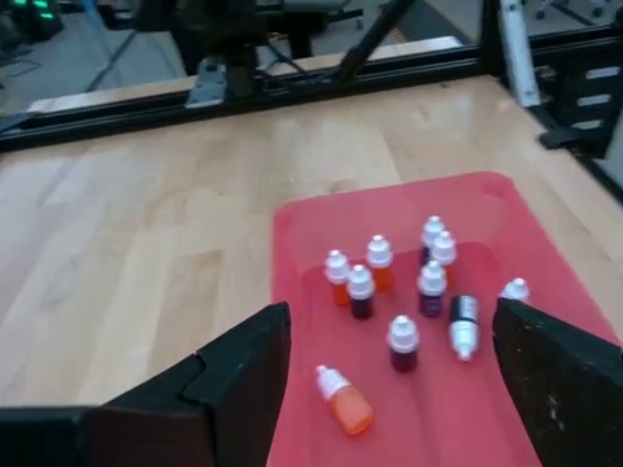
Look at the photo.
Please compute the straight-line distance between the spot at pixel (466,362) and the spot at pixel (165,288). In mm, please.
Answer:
Around 266 mm, point to point.
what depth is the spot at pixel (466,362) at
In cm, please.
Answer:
Around 29 cm.
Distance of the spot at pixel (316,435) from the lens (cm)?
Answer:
Close to 27 cm.
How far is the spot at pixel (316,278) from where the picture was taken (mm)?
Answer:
Looks like 372 mm.
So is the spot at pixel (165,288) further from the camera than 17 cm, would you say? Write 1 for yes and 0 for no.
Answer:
1
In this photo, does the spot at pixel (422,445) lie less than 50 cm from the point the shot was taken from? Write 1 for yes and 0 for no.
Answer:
1
